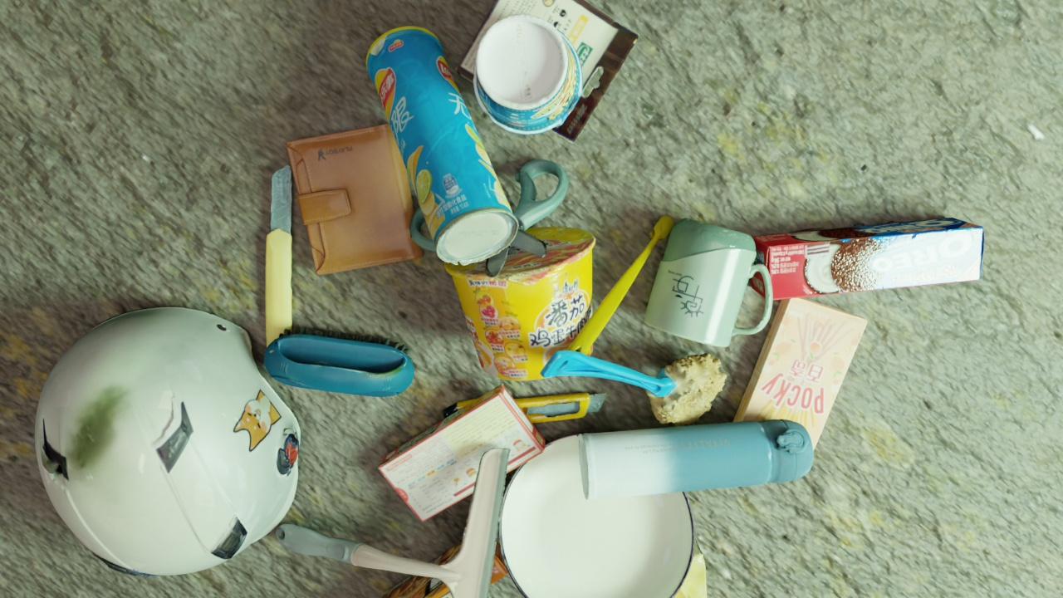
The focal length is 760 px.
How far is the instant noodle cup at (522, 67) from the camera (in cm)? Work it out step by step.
Opposite edges: (528, 15), (528, 134)
True size parallel to the image plane ≈ 9.8 cm
Size in pixels = 134 - 15 = 119 px
Distance = focal length · true size / size in pixels = 760 · 9.8 / 119 = 62.6 cm
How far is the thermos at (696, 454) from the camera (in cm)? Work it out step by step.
Opposite edges: (581, 467), (812, 448)
True size parallel to the image plane ≈ 22.4 cm
Size in pixels = √((812 - 581)² + (467 - 448)²) = 232 px
Distance = focal length · true size / size in pixels = 760 · 22.4 / 232 = 73.4 cm
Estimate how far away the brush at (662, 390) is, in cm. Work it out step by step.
Opposite edges: (540, 373), (726, 379)
True size parallel to the image plane ≈ 16.9 cm
Size in pixels = √((726 - 540)² + (379 - 373)²) = 186 px
Distance = focal length · true size / size in pixels = 760 · 16.9 / 186 = 69.1 cm
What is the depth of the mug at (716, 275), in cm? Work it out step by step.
Opposite edges: (656, 273), (772, 307)
True size parallel to the image plane ≈ 11.4 cm
Size in pixels = √((772 - 656)² + (307 - 273)²) = 121 px
Distance = focal length · true size / size in pixels = 760 · 11.4 / 121 = 71.6 cm
